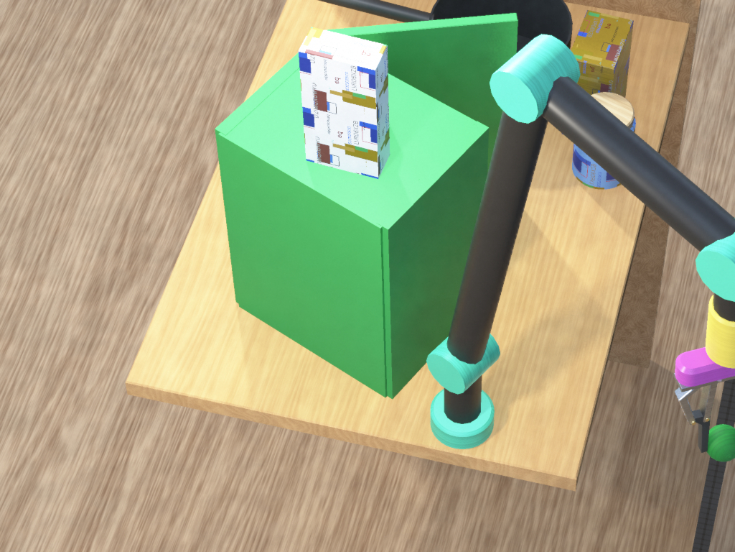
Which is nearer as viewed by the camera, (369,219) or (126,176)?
(369,219)

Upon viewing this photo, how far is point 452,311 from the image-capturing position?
2.64 metres

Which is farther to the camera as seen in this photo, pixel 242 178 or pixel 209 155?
pixel 209 155

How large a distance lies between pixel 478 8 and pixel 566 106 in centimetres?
100.3

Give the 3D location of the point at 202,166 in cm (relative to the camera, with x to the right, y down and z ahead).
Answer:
(-32.1, -21.3, 401.5)

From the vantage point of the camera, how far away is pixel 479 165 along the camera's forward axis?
247.8cm

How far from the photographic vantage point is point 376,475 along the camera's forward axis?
11.690ft

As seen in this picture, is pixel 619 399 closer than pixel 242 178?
No

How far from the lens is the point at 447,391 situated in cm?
251.1

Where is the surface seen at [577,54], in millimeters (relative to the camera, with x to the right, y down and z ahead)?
(283, -298, 2775)

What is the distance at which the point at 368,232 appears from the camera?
2378mm

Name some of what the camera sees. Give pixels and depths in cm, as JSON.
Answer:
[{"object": "box", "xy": [345, 102], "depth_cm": 231.6}]

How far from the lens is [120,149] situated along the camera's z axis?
4048 mm

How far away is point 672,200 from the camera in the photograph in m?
1.97

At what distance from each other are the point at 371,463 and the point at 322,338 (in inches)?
38.94

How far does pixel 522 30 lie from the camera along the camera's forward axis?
3.00m

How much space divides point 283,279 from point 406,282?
19.2 centimetres

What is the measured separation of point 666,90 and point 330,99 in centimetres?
77.7
